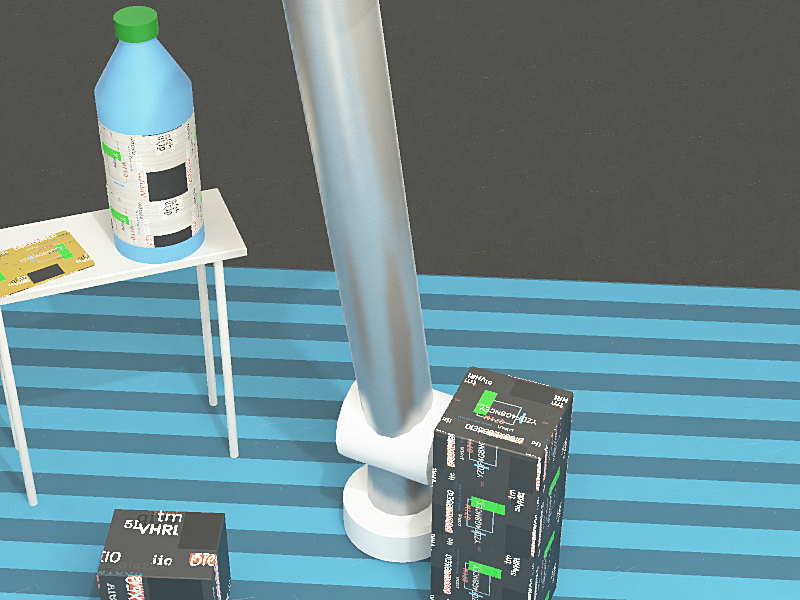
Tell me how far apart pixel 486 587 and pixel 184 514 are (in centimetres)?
22.8

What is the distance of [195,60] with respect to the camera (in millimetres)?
3690

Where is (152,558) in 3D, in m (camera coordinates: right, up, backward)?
(-0.177, -0.185, -1.135)

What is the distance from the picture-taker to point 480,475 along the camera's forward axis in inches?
42.26

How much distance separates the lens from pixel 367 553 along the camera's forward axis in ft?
4.062

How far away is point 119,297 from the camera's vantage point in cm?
150.7

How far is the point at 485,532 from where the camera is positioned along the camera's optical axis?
1104mm

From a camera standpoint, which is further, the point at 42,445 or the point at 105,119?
the point at 42,445

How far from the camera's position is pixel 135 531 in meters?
1.156

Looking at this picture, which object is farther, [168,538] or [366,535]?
[366,535]

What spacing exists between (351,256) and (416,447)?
199 millimetres

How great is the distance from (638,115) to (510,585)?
248.7 centimetres

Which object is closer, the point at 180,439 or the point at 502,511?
the point at 502,511

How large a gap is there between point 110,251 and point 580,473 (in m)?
0.427

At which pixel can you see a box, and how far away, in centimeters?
[165, 556], 113.7 centimeters

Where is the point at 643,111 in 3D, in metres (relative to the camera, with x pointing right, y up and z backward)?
(0.538, 0.416, -3.509)

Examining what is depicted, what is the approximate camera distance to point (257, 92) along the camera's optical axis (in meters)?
3.573

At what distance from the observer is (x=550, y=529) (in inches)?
44.69
